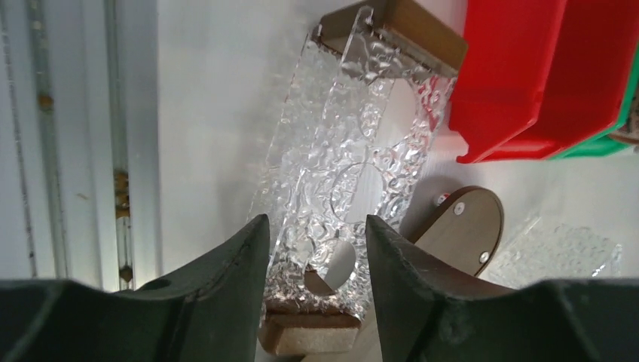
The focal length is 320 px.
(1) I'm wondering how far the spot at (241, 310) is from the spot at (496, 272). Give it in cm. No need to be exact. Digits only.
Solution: 37
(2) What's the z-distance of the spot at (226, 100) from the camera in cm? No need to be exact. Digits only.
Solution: 20
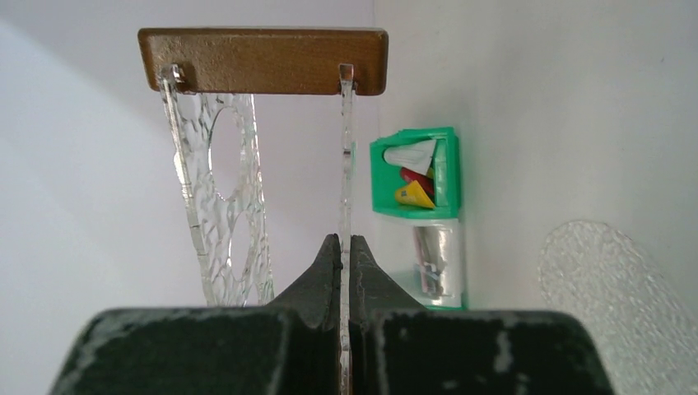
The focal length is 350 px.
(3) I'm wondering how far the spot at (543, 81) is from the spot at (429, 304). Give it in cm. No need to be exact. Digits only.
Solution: 31
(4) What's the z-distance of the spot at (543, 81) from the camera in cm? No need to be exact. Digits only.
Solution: 34
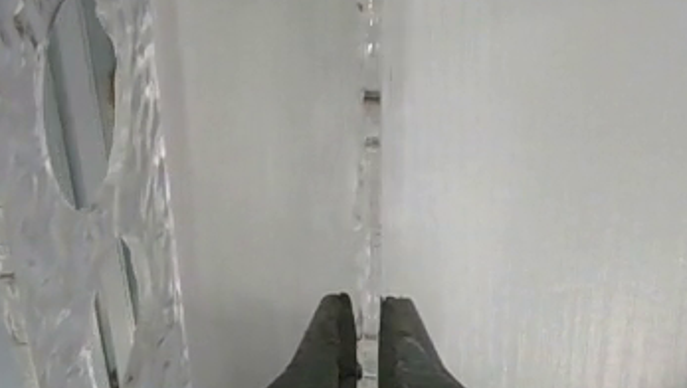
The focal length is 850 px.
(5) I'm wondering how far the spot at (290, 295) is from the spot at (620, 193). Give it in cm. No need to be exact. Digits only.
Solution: 9
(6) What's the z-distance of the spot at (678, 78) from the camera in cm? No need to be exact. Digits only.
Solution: 17
